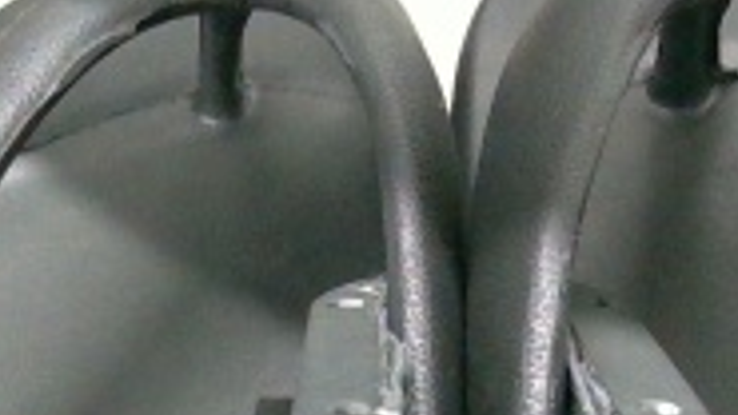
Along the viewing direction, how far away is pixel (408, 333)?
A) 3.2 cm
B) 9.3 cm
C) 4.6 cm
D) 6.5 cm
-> B
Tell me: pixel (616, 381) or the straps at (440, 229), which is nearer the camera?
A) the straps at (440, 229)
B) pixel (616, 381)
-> B
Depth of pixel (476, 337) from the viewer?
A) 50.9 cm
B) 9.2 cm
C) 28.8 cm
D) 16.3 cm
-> B
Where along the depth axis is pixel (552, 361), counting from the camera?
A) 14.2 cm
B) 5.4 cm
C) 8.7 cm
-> C
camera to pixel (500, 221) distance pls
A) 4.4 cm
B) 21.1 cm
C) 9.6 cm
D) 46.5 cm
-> C
